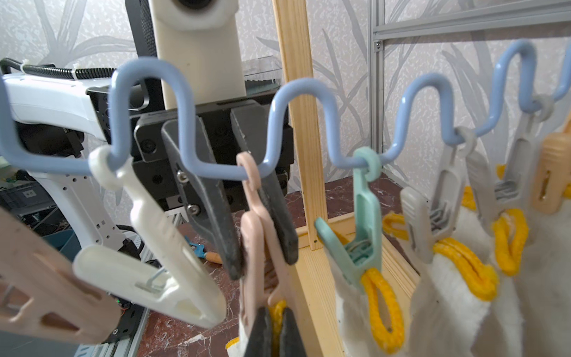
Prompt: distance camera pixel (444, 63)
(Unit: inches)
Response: 20.9 inches

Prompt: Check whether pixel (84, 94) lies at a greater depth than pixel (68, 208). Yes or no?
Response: No

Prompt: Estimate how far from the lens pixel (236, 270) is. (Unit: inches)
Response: 3.4 inches

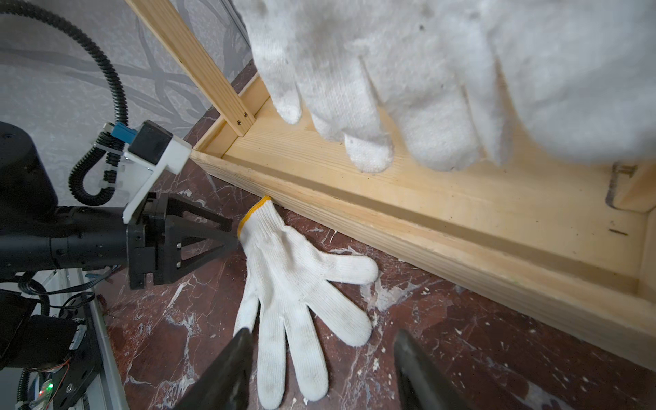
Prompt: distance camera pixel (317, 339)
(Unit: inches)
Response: 8.5 inches

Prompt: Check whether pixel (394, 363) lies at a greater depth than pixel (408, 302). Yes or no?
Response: No

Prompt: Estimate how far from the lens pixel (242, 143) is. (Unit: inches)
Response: 18.3 inches

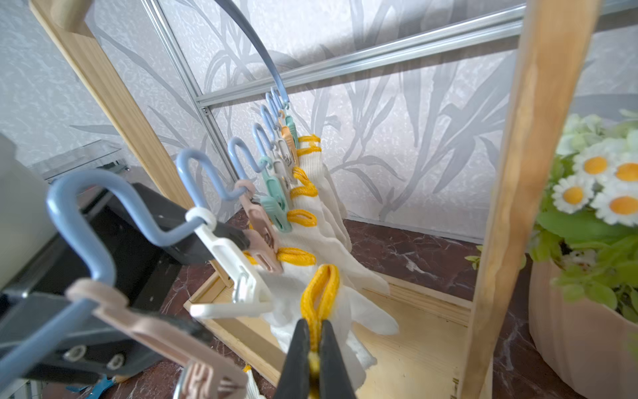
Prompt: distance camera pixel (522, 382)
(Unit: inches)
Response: 12.3 inches

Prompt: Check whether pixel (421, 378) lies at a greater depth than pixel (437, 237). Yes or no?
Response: No

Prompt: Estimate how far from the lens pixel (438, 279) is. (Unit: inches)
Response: 18.0 inches

